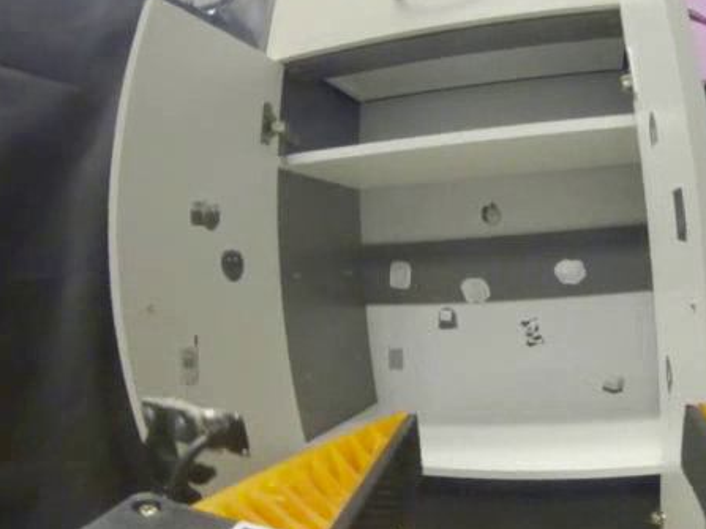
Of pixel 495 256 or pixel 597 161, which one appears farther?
pixel 495 256

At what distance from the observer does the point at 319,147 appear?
74.6 cm

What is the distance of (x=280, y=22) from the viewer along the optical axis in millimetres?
656

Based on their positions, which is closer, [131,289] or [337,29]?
[131,289]

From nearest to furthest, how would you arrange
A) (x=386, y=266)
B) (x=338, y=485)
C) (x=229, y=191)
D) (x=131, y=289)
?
(x=338, y=485), (x=131, y=289), (x=229, y=191), (x=386, y=266)

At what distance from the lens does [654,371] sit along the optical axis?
0.67m

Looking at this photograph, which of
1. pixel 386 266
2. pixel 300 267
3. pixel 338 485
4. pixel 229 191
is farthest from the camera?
pixel 386 266

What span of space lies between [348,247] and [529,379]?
15.00 inches

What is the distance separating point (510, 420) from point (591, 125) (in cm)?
52.8

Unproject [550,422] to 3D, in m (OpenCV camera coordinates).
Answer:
(0.282, 0.284, 0.705)

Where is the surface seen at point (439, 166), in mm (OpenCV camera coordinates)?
(117, -153, 679)

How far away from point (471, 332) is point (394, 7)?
57.0 centimetres

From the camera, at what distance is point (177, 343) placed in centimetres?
48.4

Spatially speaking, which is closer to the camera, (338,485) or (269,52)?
(338,485)

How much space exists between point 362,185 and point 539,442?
20.81 inches

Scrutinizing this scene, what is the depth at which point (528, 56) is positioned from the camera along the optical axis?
62.5cm

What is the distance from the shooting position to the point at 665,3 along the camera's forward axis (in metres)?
0.23

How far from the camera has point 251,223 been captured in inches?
23.70

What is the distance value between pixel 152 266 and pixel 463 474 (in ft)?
1.49

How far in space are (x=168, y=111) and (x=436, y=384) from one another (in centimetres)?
63.4

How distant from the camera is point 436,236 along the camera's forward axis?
0.82 m

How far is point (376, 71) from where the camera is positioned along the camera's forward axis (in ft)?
2.34

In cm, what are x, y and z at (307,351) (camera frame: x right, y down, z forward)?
(-6.9, 13.6, 70.3)
